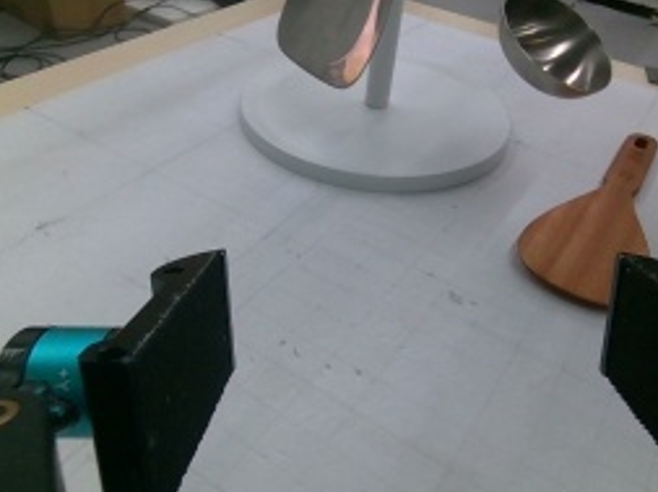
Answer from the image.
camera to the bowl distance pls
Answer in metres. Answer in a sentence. It's roughly 0.292 metres from the lens.
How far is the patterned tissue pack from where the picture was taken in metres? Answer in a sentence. No patterned tissue pack in view, so I can't say.
